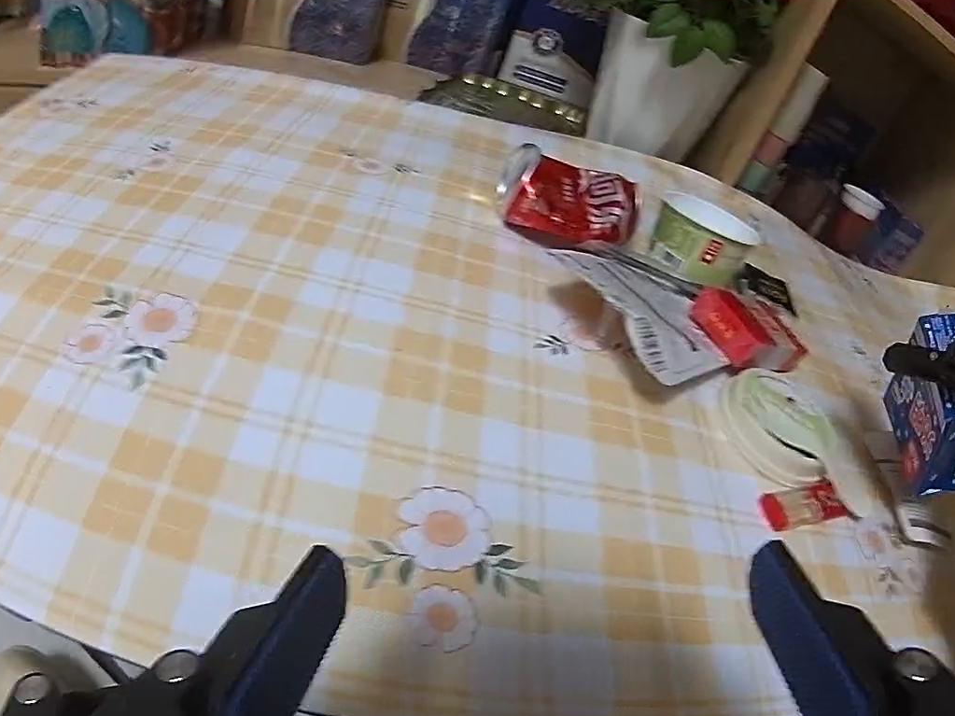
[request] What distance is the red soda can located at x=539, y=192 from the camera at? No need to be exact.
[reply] 38 cm
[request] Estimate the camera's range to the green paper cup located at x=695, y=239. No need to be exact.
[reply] 40 cm
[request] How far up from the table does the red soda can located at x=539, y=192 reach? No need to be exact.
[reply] 5 cm
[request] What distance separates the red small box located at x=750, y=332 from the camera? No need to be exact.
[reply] 36 cm
